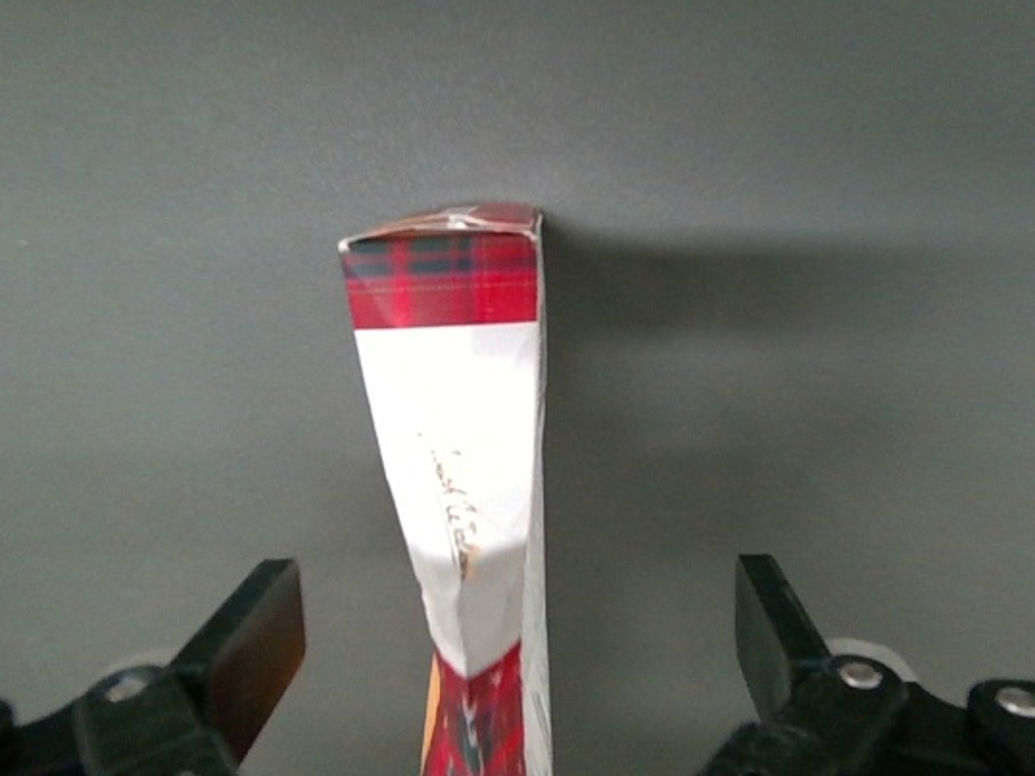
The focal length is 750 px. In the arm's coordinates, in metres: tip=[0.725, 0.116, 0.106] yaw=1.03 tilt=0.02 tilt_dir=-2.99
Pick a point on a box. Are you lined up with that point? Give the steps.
Box: pixel (461, 488)
Where the gripper would land: (512, 563)
Error right in the image ≈ -0.010 m
Error up in the image ≈ 0.019 m
Image right, in the arm's axes = (cos(yaw), sin(yaw)) = (cos(1.03), sin(1.03)) = (0.515, 0.857)
Image up, in the arm's axes = (-sin(yaw), cos(yaw)) = (-0.857, 0.515)
Move = error right × image right + error up × image up = -0.010 × (0.515, 0.857) + 0.019 × (-0.857, 0.515) = (-0.021, 0.001) m
New position = tip + move = (0.725, 0.116) + (-0.021, 0.001) = (0.704, 0.117) m
Length of the move = √((-0.021)² + 0.001²) = 0.021 m
Lined up (within 0.02 m)? 0.021 ≥ 0.02, so no
